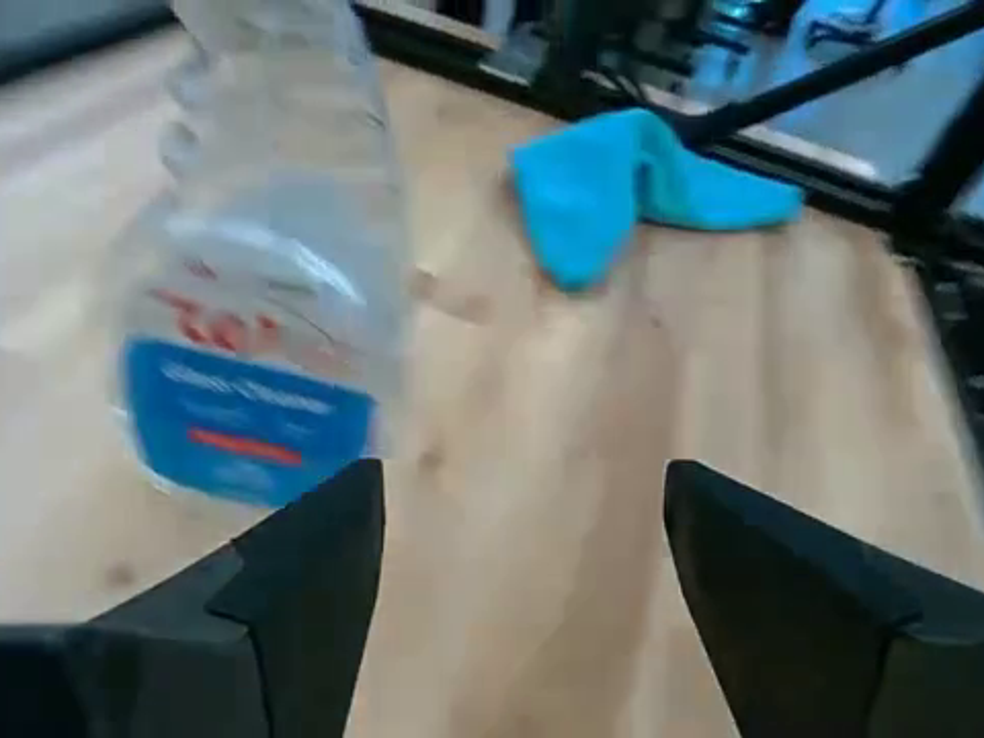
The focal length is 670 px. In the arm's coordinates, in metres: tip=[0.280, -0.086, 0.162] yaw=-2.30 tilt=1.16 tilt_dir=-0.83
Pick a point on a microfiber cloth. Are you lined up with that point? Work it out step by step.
Microfiber cloth: pixel (609, 173)
Going straight down, the gripper lands: below the image
Gap right in the image ≈ 0.124 m
Gap up in the image ≈ 0.397 m
Image right, in the arm's axes = (cos(yaw), sin(yaw)) = (cos(-2.30), sin(-2.30)) = (-0.666, -0.746)
Image up, in the arm's axes = (-sin(yaw), cos(yaw)) = (0.746, -0.666)
Move = gap right × image right + gap up × image up = 0.124 × (-0.666, -0.746) + 0.397 × (0.746, -0.666) = (0.214, -0.357) m
New position = tip + move = (0.280, -0.086) + (0.214, -0.357) = (0.494, -0.443) m
Distance to move = √(0.214² + (-0.357)²) = 0.416 m
Lined up (within 0.02 m)? 0.416 ≥ 0.02, so no
